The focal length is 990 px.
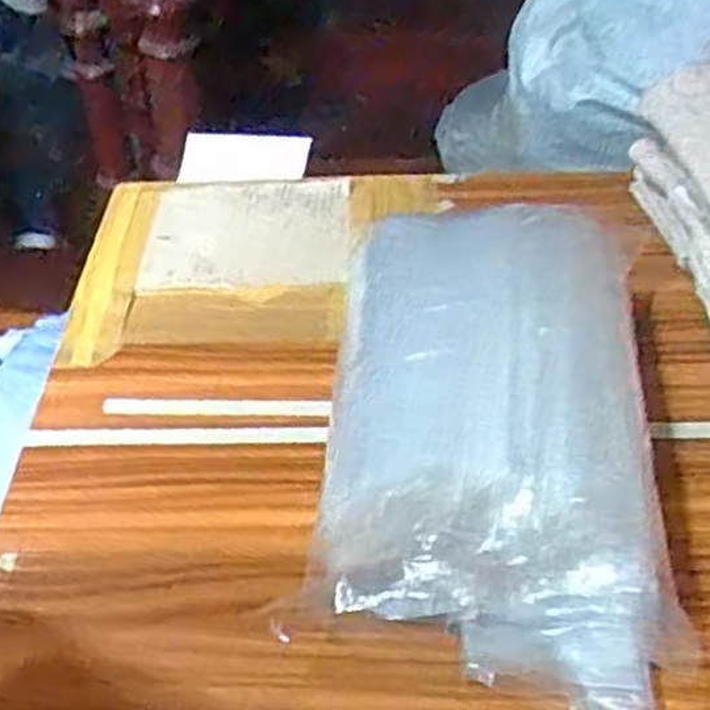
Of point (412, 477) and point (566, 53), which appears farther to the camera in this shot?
point (566, 53)

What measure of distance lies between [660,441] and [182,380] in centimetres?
30.4

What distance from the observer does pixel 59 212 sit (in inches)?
84.15

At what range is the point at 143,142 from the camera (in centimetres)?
210.4

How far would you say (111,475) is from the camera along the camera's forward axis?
589 millimetres

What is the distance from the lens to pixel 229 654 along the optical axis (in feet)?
1.630

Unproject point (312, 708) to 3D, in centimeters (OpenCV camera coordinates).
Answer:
(-2.1, 17.0, 47.4)

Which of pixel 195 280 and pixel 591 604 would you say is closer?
pixel 591 604

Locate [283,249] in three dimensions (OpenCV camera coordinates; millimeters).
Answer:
(-53, -79, 737)

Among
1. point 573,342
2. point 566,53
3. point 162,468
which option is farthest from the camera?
point 566,53

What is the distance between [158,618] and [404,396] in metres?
0.175

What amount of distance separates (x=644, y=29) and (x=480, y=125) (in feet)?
1.415

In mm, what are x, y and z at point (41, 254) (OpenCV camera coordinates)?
(-673, -216, 2124)

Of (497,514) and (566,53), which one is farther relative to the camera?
(566,53)

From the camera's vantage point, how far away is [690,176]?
0.648 meters

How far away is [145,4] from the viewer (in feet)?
5.009

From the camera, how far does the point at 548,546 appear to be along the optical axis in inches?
18.21

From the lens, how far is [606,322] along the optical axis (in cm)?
53.1

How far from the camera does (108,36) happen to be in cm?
164.4

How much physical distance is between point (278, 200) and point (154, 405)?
236mm

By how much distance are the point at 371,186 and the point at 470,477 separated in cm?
38.7

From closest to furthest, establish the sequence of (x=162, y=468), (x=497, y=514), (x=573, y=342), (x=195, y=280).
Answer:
(x=497, y=514) < (x=573, y=342) < (x=162, y=468) < (x=195, y=280)

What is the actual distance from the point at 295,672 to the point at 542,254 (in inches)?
11.20
